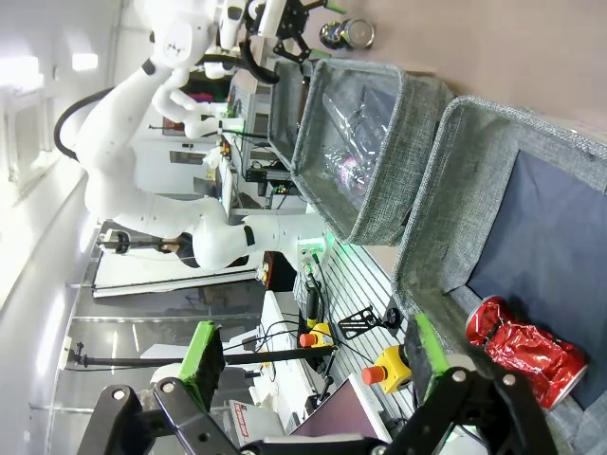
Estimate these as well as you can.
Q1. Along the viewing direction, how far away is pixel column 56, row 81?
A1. 107.4 inches

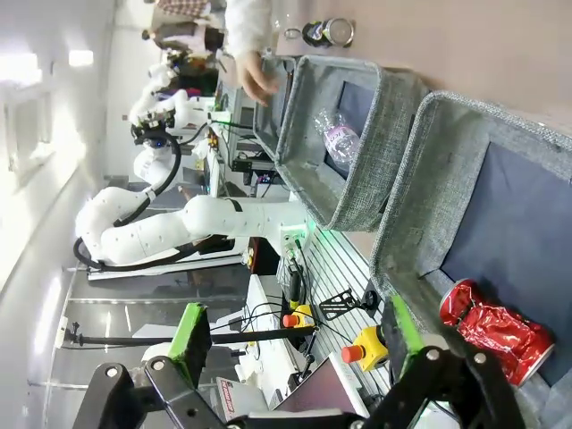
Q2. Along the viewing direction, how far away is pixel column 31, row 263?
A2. 98.3 inches

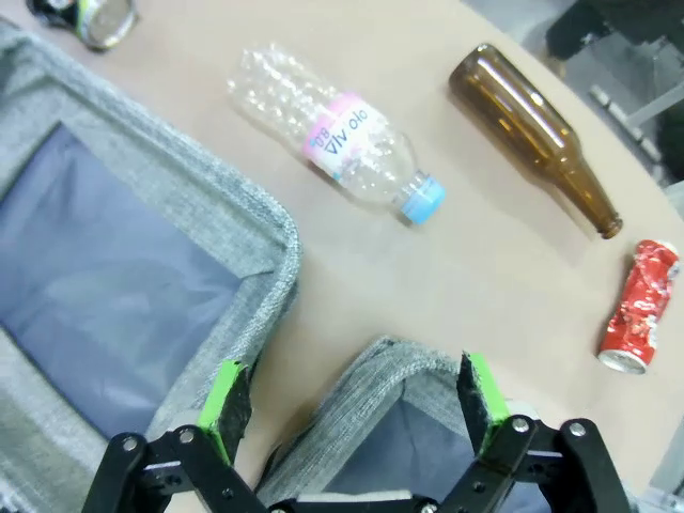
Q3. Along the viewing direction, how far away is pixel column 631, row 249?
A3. 12.5 inches

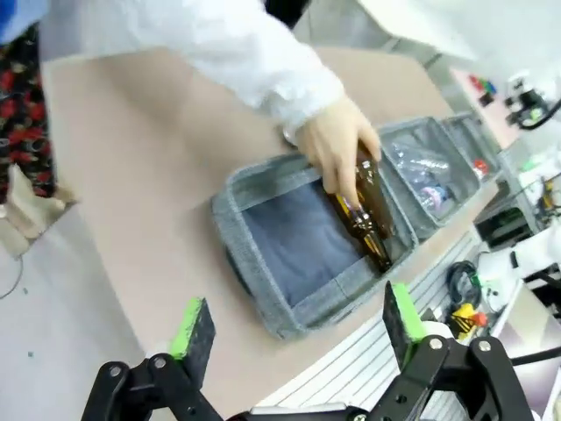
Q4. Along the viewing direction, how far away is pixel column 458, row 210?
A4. 22.2 inches

